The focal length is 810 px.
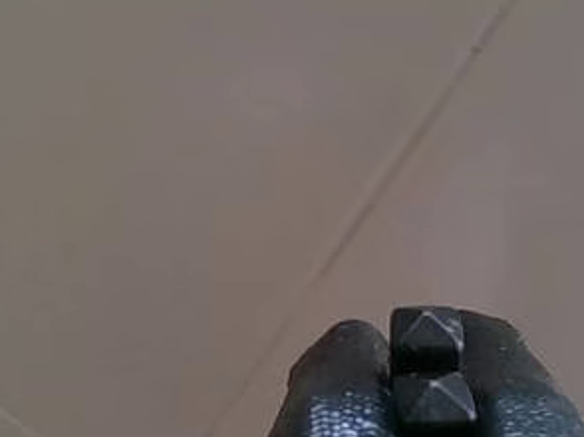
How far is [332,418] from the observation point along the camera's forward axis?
0.069 metres

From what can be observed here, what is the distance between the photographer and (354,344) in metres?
0.086

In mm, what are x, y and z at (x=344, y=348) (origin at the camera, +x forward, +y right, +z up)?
(85, 6, -14)

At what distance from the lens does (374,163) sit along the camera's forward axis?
0.167 m

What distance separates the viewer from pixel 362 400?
7.2cm

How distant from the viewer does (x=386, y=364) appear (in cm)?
8.1

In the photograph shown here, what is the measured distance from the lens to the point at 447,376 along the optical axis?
0.246 ft

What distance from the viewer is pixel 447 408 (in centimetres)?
7.0

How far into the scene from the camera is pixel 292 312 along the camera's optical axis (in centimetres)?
18.9

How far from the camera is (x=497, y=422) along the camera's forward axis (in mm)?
67
